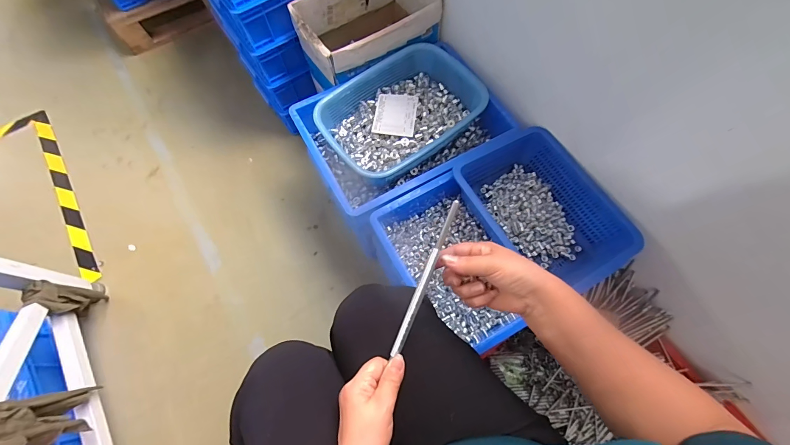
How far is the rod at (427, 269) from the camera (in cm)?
39.7
